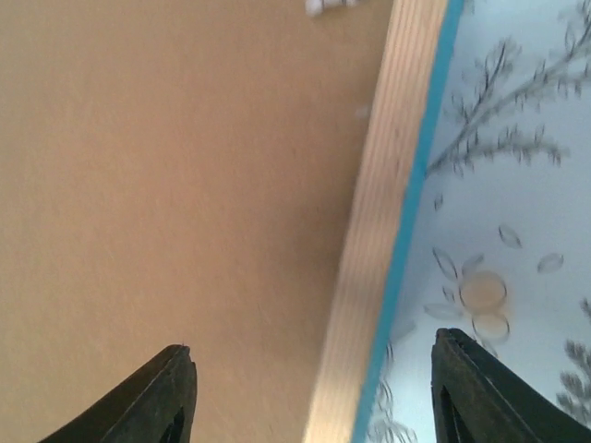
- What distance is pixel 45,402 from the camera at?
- approximately 200 millimeters
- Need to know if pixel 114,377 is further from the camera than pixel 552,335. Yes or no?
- yes
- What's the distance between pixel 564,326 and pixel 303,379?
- approximately 80 millimeters
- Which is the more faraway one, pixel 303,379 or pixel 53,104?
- pixel 53,104
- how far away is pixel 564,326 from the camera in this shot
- approximately 107 millimeters
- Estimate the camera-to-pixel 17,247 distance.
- approximately 213 millimeters
